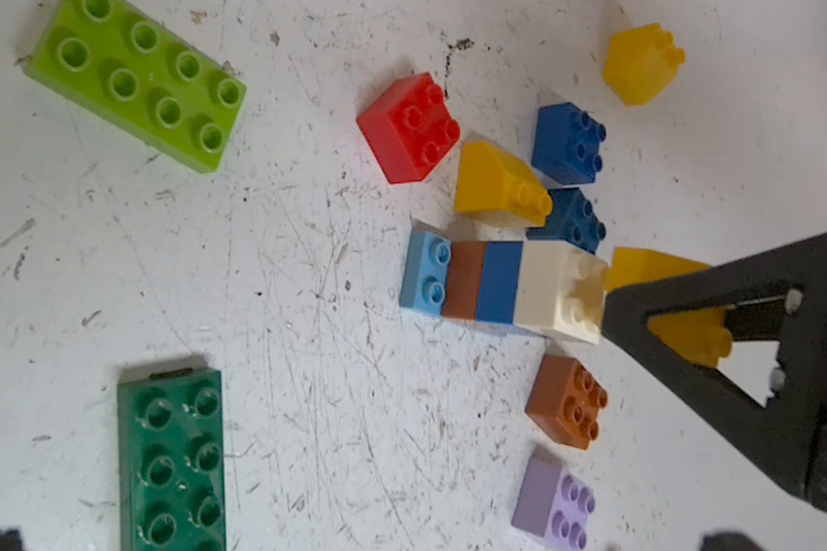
> How wide does the lime green oblong brick @ (113, 61) measure?
About 0.03 m across.
> The length of the lime green oblong brick @ (113, 61) is what?
Roughly 0.06 m.
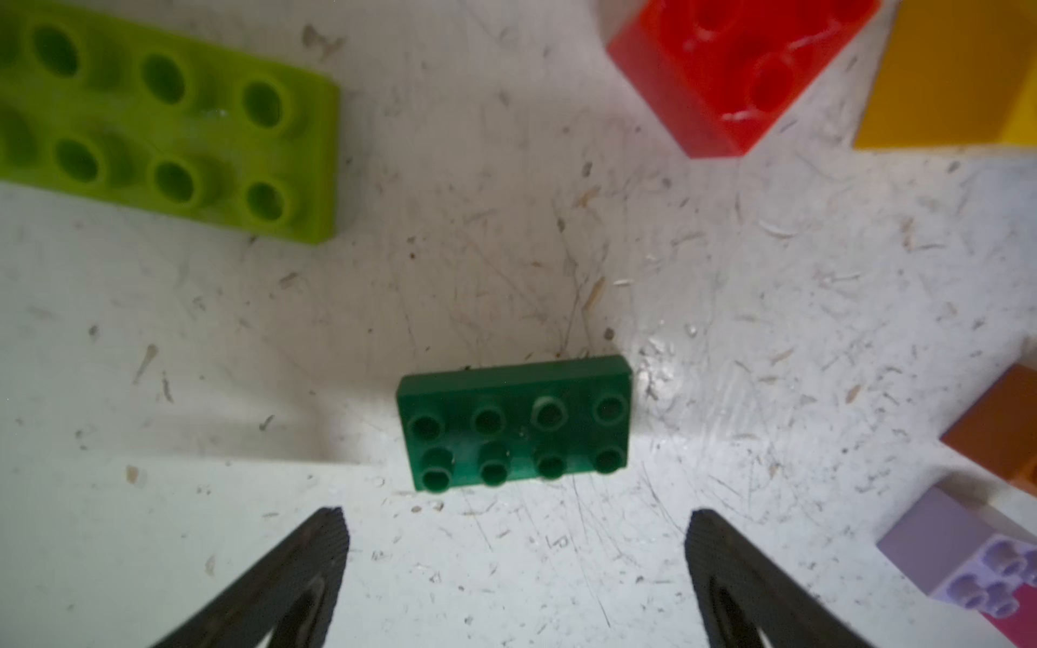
> How wide does the green brick @ (502, 424) measure?
About 0.03 m across.
> The length of the green brick @ (502, 424) is what?
Roughly 0.06 m.
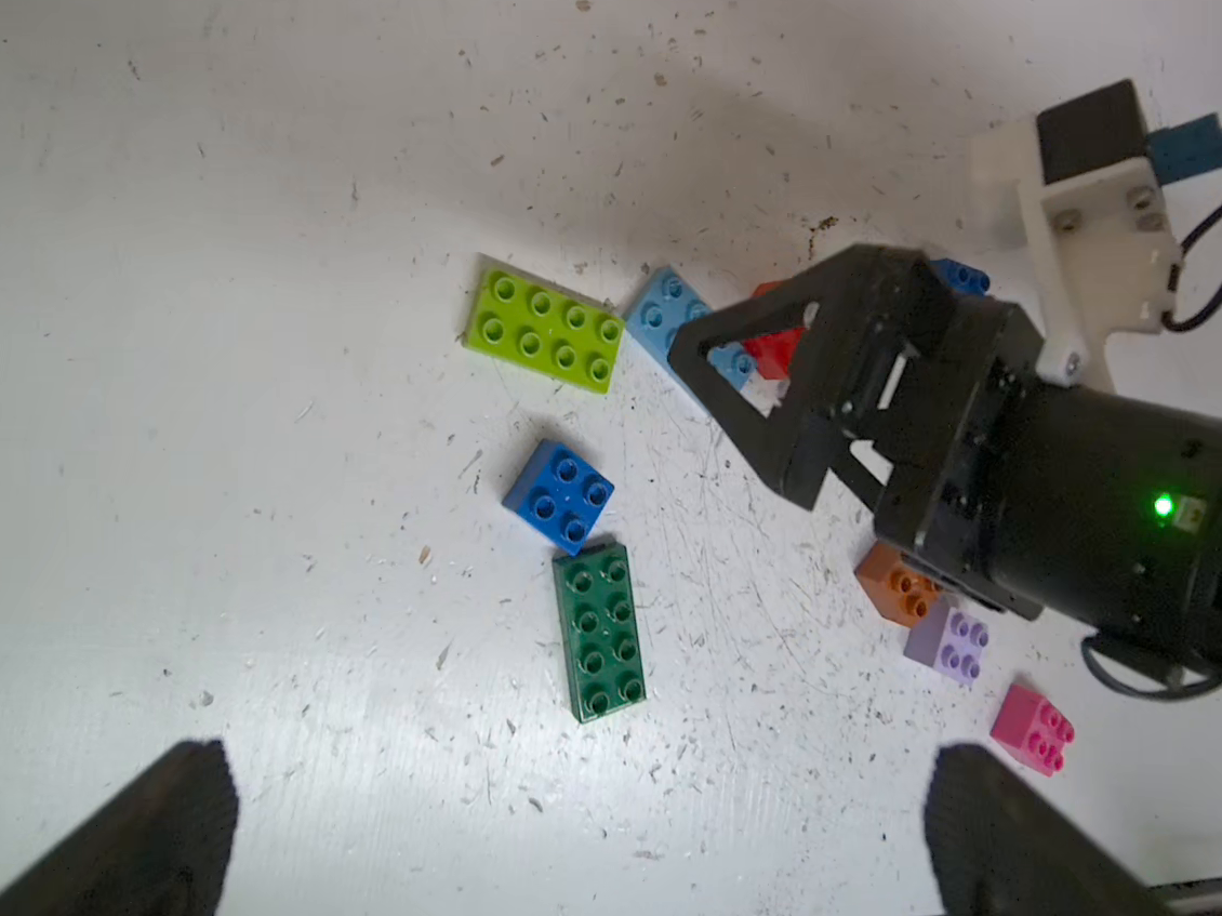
> How wide does the blue square lego brick @ (558, 496) measure?
About 0.04 m across.
